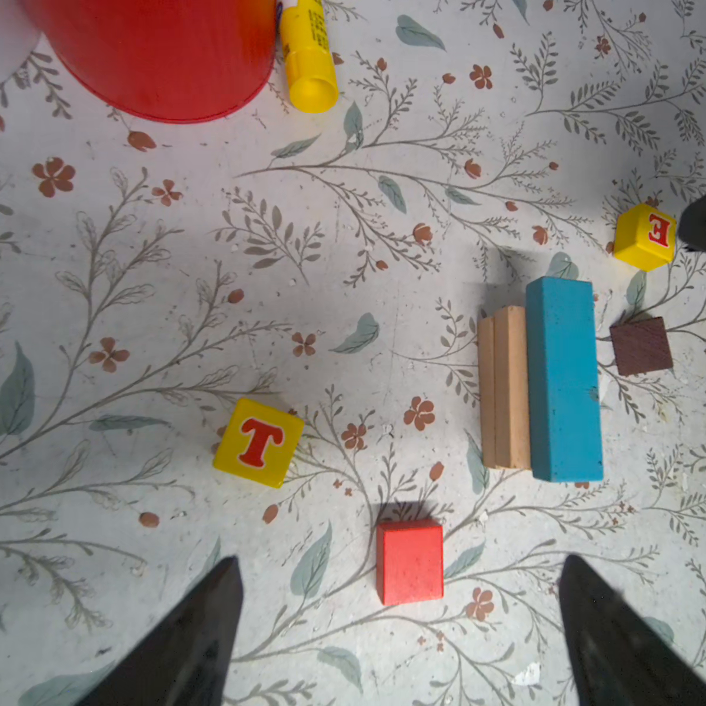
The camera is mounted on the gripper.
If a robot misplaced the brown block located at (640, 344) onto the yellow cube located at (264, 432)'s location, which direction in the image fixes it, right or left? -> Right.
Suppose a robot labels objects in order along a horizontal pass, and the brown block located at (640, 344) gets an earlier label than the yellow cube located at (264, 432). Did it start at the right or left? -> Right.
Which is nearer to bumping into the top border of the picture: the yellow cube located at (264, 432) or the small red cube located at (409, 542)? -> The yellow cube.
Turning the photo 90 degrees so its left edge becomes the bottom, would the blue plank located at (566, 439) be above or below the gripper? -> Above.
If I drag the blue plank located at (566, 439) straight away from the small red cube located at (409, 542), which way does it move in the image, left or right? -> Right.
